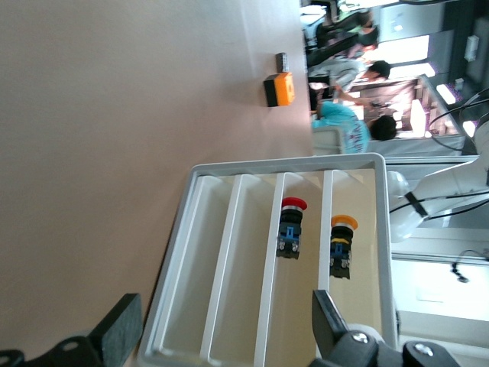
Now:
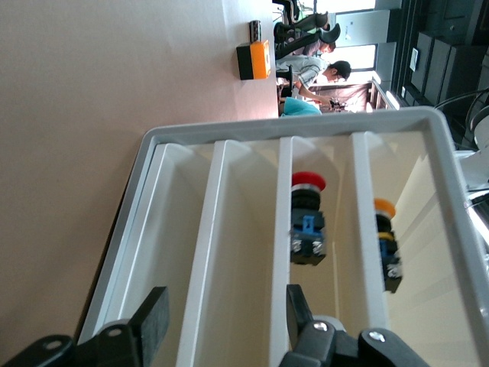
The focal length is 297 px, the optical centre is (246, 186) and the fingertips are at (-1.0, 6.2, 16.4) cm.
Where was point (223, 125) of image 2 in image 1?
[241, 164]
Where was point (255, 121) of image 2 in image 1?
[261, 162]
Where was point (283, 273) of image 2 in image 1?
[271, 264]
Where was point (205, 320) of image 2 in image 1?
[227, 291]
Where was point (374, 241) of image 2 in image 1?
[328, 245]
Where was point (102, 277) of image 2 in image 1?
[165, 262]
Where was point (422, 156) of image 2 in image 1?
[374, 186]
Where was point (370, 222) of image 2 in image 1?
[327, 233]
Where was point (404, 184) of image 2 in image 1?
[369, 204]
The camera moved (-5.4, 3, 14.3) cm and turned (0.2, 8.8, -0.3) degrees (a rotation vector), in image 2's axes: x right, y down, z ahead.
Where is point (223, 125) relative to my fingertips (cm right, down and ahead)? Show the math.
In image 1: (241, 164)
Lens distortion: small
With the camera's turn undone = (241, 164) rotated by (-0.2, -8.8, 0.3) degrees = (195, 165)
Shift in y = 165 - 125 = 40 px
Pixels from centre = 165 - 186 = -21 px
Depth = (focal length * move down - pixels from centre * move ahead) / shift = (297 * 3 - (-21) * 14.3) / 40 = (891 - (-300.3)) / 40 = 1191.3 / 40 = 29.8 cm
Right of the camera = (x - centre x) * depth / focal length = (223 - 246) * 29.8 / 297 = -2.3 cm
Down from the camera = (y - centre y) * depth / focal length = (125 - 186) * 29.8 / 297 = -6.1 cm
Offset = (right, down, depth) - fingertips = (-2.3, -6.1, 29.8) - (-1.0, 6.2, 16.4) = (-1.3, -12.3, 13.4) cm
Between the fingers? no
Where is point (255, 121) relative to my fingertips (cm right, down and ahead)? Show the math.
In image 1: (261, 162)
Lens distortion: small
With the camera's turn undone = (261, 162) rotated by (-0.2, -8.8, 0.3) degrees = (215, 163)
Shift in y = 163 - 121 = 42 px
Pixels from centre = 163 - 186 = -23 px
Depth = (focal length * move down - pixels from centre * move ahead) / shift = (297 * 3 - (-23) * 14.3) / 42 = (891 - (-328.9)) / 42 = 1219.9 / 42 = 29.0 cm
Right of the camera = (x - centre x) * depth / focal length = (255 - 246) * 29.0 / 297 = 0.9 cm
Down from the camera = (y - centre y) * depth / focal length = (121 - 186) * 29.0 / 297 = -6.3 cm
Offset = (right, down, depth) - fingertips = (0.9, -6.3, 29.0) - (-1.0, 6.2, 16.4) = (1.9, -12.5, 12.6) cm
Between the fingers? no
